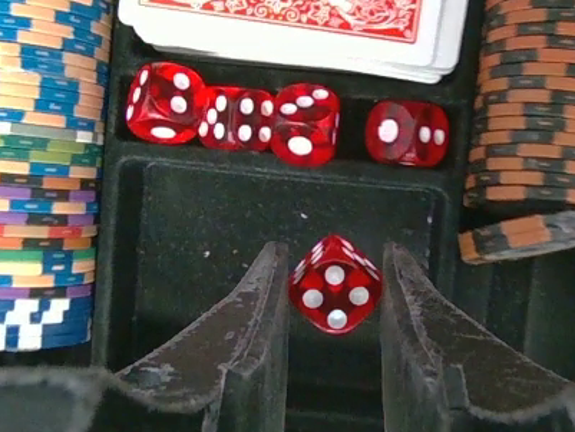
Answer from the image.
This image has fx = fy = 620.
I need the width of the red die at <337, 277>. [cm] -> approximately 1.9 cm
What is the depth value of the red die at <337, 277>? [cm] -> approximately 13.9 cm
